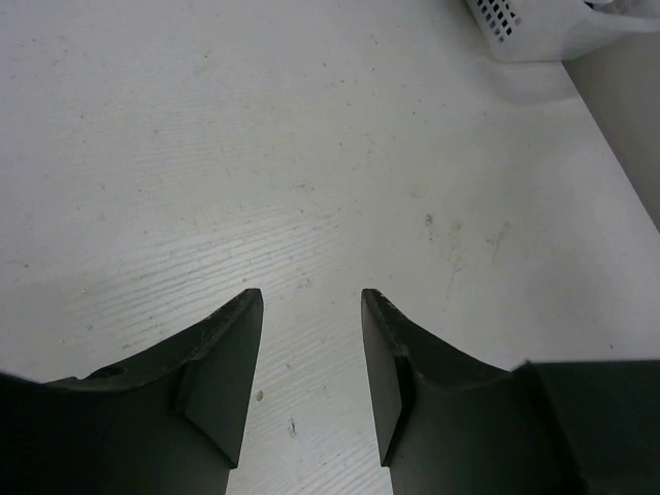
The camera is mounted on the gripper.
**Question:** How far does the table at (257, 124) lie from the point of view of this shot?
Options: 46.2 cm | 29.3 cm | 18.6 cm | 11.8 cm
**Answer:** 29.3 cm

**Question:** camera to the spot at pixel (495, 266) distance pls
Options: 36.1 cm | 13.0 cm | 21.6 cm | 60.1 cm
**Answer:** 36.1 cm

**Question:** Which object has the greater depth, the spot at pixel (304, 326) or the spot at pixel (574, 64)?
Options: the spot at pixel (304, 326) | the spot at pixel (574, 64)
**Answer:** the spot at pixel (574, 64)

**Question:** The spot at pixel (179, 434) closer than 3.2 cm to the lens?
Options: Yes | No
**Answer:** No

